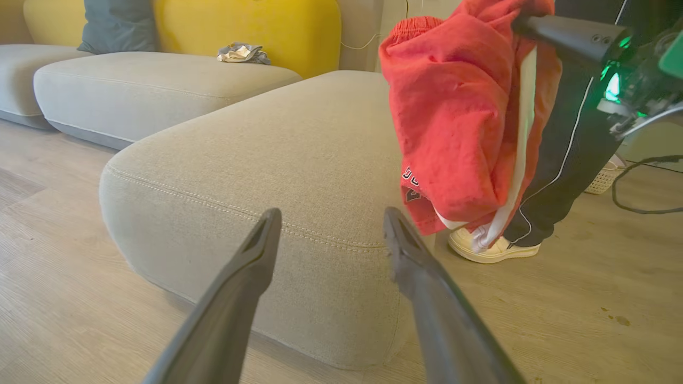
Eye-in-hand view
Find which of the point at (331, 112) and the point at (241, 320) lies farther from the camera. The point at (331, 112).
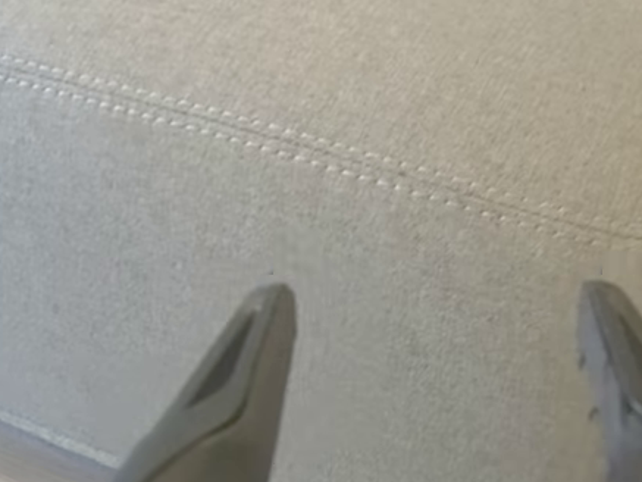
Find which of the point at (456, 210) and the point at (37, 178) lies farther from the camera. The point at (37, 178).
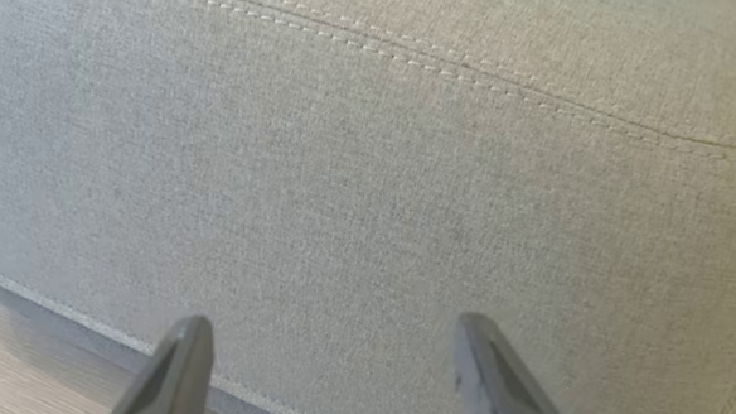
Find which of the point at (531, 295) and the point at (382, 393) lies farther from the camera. The point at (382, 393).
